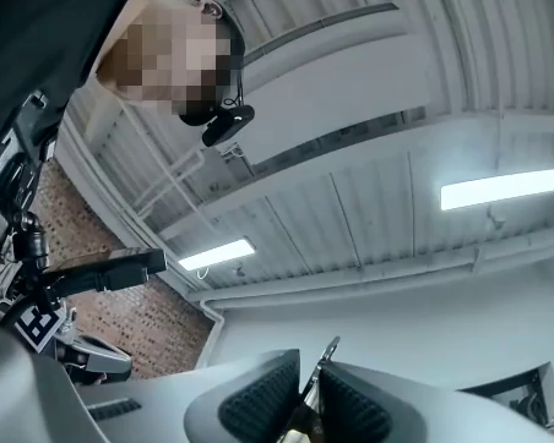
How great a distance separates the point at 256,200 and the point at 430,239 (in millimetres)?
1962

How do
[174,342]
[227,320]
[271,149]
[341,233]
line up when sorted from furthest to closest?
[227,320] → [174,342] → [341,233] → [271,149]

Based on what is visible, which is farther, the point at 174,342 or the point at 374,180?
the point at 174,342

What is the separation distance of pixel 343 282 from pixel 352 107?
1.460 metres

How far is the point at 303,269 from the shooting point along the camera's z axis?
2427mm

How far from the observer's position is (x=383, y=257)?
193.6 centimetres

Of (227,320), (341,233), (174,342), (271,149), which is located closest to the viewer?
(271,149)

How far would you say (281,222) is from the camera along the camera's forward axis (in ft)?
6.749

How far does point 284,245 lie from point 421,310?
1.780 meters

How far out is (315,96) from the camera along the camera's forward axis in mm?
1037

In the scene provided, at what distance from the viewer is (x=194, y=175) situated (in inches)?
77.21

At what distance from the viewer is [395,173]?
4.600ft

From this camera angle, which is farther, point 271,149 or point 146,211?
point 146,211

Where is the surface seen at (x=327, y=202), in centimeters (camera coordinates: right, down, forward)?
(48.8, -19.4, 176.7)

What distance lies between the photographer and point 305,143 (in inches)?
59.35

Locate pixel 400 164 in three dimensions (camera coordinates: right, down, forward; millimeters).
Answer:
(1009, -524, 1346)

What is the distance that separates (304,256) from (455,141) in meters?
1.924

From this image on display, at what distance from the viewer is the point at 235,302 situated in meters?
2.474

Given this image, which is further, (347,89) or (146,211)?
(146,211)

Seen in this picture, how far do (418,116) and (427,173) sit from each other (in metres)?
0.496

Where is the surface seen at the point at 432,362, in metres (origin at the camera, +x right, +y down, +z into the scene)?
(1.415, 1.295, 1.019)

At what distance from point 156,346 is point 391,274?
3050 mm

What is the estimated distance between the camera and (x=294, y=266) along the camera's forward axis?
2422mm
